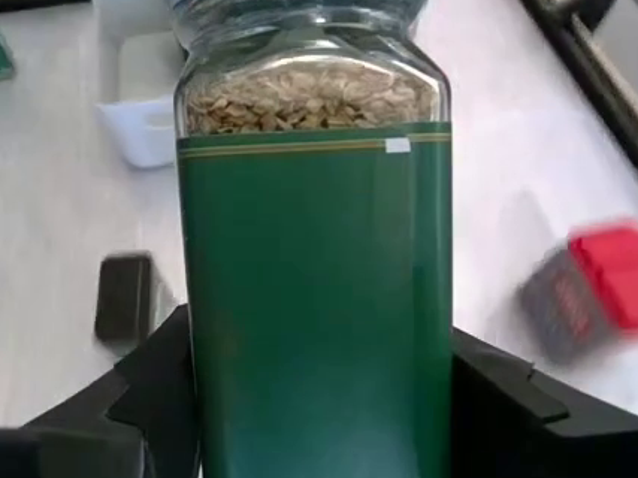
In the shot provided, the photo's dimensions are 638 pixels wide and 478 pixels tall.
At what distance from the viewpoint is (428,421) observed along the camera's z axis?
0.252ft

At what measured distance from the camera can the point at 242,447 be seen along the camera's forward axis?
73mm

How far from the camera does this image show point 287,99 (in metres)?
0.068

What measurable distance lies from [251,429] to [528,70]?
0.527 metres

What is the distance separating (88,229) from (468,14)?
0.459 meters

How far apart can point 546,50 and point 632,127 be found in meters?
0.124

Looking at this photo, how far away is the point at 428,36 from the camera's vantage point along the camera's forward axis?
20.90 inches

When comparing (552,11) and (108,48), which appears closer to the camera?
(108,48)

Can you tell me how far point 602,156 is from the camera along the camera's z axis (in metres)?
0.458

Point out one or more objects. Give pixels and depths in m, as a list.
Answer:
- green-lidded jar (313, 259): 0.071 m

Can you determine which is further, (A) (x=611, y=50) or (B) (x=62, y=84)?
(A) (x=611, y=50)

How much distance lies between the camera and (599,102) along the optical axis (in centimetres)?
48.9

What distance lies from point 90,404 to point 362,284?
0.134 ft

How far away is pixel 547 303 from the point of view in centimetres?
33.9

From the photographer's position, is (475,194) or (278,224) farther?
(475,194)

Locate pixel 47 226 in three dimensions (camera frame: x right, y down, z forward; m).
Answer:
(-0.230, -0.011, 0.385)

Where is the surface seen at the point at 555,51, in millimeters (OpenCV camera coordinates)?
(241, -194, 531)

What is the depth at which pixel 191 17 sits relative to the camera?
0.246 feet
